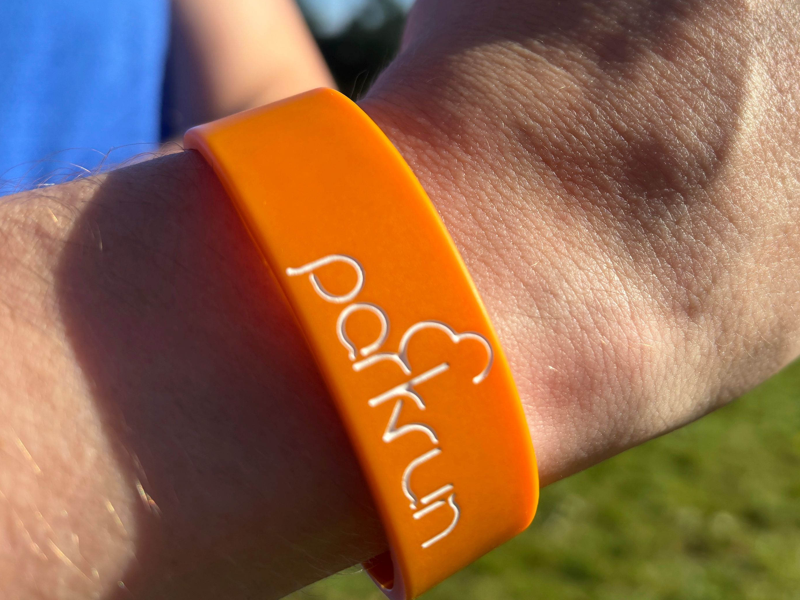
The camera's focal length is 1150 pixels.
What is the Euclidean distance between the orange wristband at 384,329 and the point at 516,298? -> Around 1.9 centimetres
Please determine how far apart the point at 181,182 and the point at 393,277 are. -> Around 3.1 centimetres
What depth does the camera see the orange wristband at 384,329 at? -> Around 14.6 centimetres
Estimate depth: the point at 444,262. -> Around 14.8 centimetres
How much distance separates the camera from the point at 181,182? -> Around 15.1 centimetres
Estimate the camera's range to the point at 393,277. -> Around 14.7 centimetres
